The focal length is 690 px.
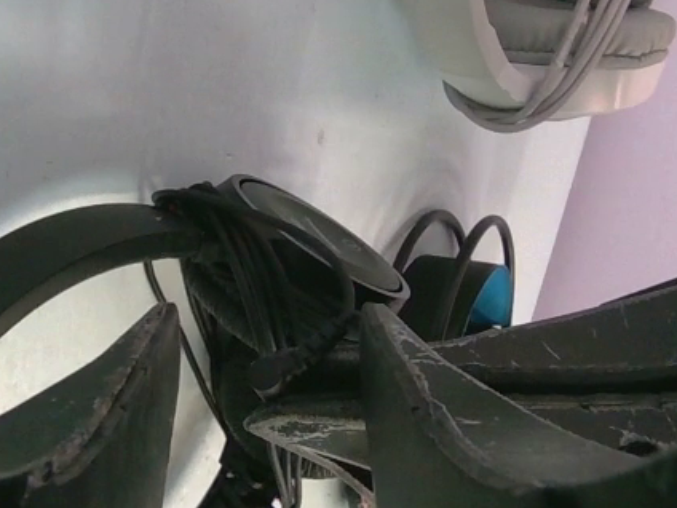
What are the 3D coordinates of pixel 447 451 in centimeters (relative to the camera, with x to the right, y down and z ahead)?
(1.2, 2.2, 7.8)

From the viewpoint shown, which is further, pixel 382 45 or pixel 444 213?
pixel 444 213

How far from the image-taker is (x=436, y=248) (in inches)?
17.48

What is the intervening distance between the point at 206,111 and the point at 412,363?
0.437ft

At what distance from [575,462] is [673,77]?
2.612 feet

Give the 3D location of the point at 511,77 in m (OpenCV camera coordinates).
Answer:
(0.073, -0.075, 0.296)

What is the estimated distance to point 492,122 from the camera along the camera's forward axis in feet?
1.062

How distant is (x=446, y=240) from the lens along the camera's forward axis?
45.7 centimetres

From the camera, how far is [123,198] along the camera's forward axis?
19.5cm

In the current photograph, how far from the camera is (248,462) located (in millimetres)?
252

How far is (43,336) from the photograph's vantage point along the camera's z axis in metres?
0.184

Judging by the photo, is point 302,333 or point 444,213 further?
point 444,213

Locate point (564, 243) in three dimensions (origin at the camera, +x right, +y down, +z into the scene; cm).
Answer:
(26.0, -1.3, 82.2)

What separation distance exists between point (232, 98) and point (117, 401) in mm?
153

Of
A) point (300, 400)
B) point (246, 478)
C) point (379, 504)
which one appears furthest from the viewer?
point (246, 478)

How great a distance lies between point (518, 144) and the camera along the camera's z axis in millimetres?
536

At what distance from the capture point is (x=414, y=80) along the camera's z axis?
34.3 cm

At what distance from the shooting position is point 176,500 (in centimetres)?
26.7

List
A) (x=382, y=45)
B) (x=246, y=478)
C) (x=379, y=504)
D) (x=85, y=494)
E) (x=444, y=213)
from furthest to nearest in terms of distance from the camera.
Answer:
(x=444, y=213)
(x=382, y=45)
(x=246, y=478)
(x=379, y=504)
(x=85, y=494)

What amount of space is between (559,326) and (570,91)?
181 mm

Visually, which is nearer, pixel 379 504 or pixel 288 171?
pixel 379 504

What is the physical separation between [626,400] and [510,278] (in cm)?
32.2

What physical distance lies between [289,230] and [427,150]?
0.695ft
